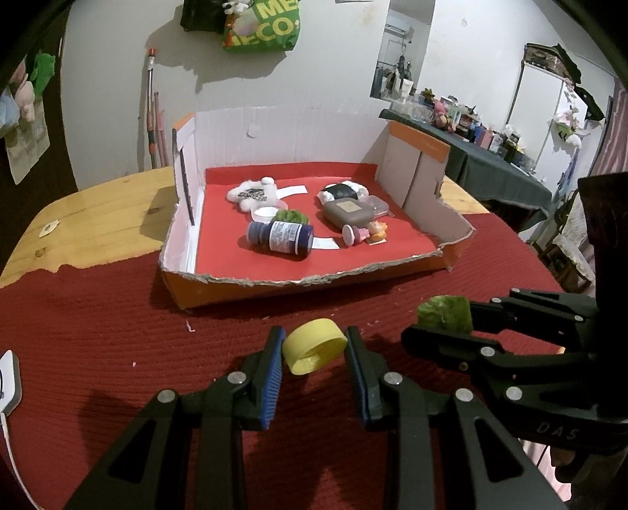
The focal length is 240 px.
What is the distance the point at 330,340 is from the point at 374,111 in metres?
1.439

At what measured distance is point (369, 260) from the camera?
0.222m

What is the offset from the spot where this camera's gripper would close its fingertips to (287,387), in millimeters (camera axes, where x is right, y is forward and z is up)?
(-17, 10, -38)

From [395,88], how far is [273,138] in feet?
4.206

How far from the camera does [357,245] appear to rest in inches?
9.48

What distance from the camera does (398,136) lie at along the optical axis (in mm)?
286

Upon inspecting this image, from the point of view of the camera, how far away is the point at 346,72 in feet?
3.000

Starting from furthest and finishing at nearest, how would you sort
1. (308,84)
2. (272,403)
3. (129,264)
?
(308,84)
(129,264)
(272,403)

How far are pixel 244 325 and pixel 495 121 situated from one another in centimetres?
212.4

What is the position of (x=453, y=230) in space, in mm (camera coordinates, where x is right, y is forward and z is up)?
(152, 231, 47)

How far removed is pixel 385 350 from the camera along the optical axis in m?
0.166

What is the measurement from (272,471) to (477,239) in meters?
0.373

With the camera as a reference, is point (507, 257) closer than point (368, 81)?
Yes

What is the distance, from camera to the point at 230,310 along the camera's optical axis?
17.3 cm

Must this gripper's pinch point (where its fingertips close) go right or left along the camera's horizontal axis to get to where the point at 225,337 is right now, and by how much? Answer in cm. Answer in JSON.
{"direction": "left", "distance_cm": 6.3}

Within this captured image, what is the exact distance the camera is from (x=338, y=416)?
130mm

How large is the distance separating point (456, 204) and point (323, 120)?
0.963 feet

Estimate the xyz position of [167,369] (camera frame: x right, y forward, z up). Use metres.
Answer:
(-0.101, 0.132, -0.066)

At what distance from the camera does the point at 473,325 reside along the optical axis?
12.3 centimetres

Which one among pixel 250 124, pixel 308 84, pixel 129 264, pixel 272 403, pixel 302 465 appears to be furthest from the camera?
pixel 308 84

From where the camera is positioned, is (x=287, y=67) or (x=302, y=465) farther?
(x=287, y=67)

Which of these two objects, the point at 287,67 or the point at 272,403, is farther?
the point at 287,67

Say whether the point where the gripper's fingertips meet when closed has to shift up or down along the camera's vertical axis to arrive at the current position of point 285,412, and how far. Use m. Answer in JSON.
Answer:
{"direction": "down", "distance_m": 0.051}

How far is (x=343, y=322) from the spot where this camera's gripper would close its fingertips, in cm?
5.4

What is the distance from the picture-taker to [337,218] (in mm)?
249

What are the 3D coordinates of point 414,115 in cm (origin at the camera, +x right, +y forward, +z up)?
(54.1, 101.9, 85.1)

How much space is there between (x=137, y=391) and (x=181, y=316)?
0.069 metres
